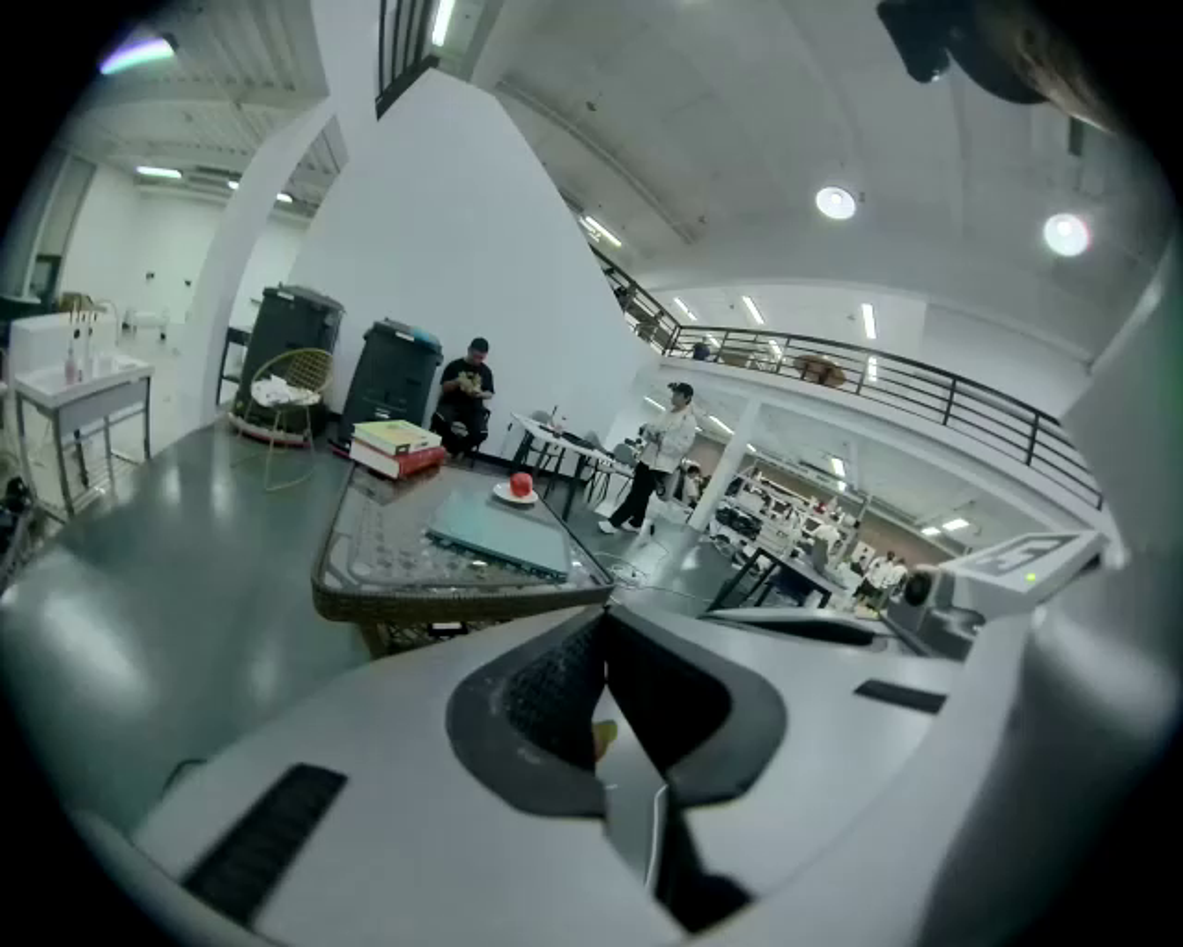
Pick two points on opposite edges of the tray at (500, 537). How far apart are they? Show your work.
True size ≈ 34.3 cm
Edge pixels: (437, 511), (568, 551)
Size in pixels = √((568 - 437)² + (551 - 511)²) = 137 px
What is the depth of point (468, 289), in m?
2.26
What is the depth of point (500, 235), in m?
2.17
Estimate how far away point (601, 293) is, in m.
3.02
